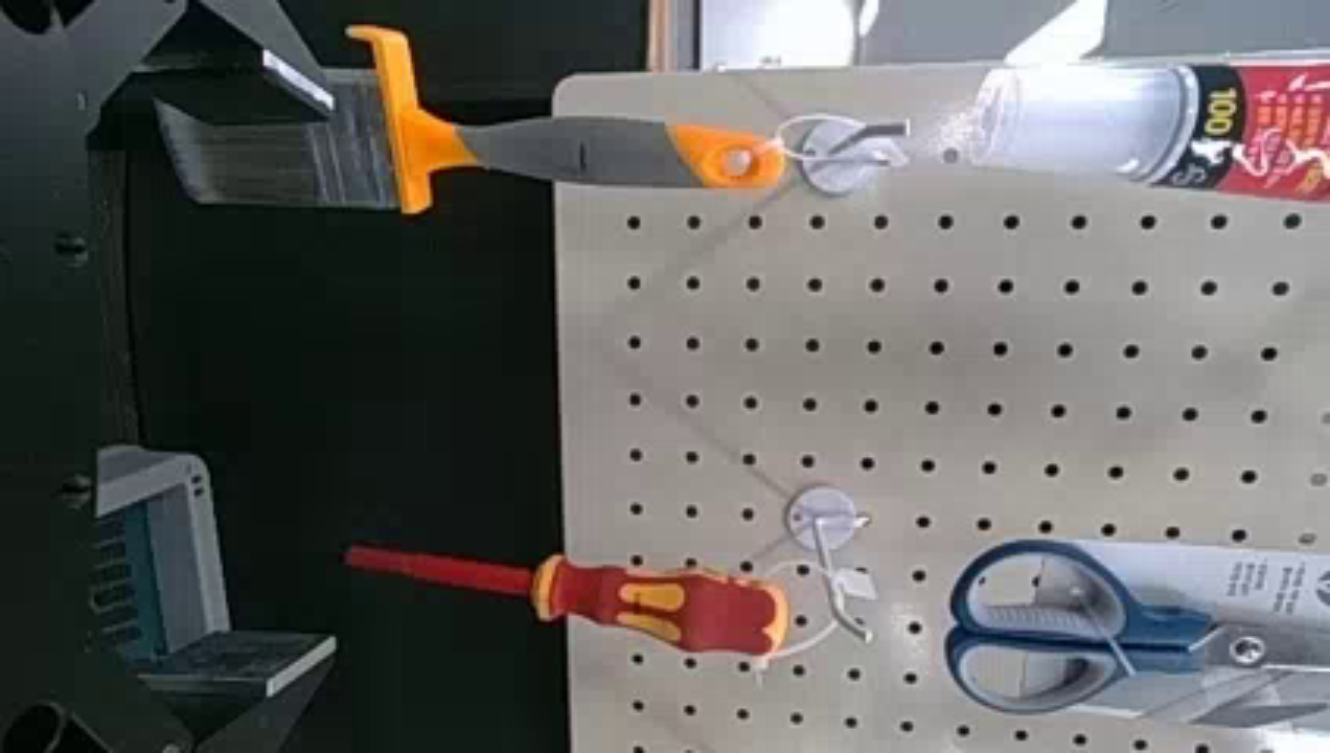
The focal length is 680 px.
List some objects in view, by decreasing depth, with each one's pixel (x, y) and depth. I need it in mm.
- beige pegboard: [980, 362], 319 mm
- red and yellow screwdriver: [694, 610], 259 mm
- orange and gray paintbrush: [381, 149], 250 mm
- blue handled scissors: [1105, 635], 242 mm

